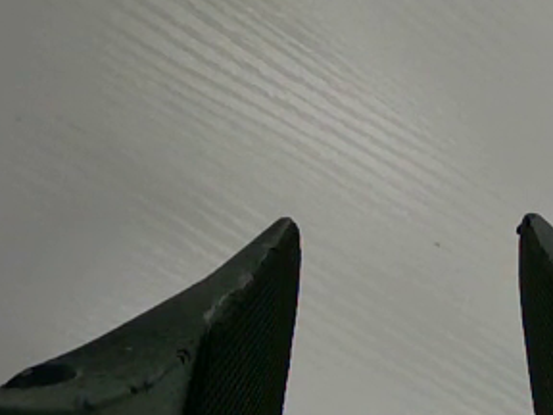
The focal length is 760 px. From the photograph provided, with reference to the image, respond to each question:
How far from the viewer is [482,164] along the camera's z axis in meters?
0.27

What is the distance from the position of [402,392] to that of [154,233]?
0.348ft

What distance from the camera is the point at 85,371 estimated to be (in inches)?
3.25

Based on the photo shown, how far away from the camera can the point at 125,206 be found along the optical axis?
22.7 centimetres

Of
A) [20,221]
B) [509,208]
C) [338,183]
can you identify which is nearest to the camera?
[20,221]

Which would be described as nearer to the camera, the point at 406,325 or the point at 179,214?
the point at 179,214

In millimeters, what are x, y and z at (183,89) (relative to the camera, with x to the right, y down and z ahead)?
(-27, -35, 227)

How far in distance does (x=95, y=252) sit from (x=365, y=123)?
0.09 meters

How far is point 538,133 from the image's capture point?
0.28m

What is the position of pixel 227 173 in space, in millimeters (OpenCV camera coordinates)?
(-14, -11, 236)

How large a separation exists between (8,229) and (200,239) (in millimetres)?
52

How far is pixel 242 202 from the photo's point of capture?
23.9 centimetres

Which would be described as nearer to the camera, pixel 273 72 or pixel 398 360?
pixel 273 72

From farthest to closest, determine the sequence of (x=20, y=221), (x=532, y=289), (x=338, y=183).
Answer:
(x=338, y=183) → (x=20, y=221) → (x=532, y=289)

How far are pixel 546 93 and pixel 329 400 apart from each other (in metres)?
0.14

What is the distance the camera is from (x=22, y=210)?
218mm

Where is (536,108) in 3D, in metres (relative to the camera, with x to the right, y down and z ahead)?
(0.098, -0.037, 0.273)

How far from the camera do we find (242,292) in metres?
0.11

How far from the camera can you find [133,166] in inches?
8.89

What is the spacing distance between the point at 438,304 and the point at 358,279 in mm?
35

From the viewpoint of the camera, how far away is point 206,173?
0.23m

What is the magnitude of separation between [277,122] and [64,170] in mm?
63

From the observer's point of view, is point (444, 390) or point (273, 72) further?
point (444, 390)
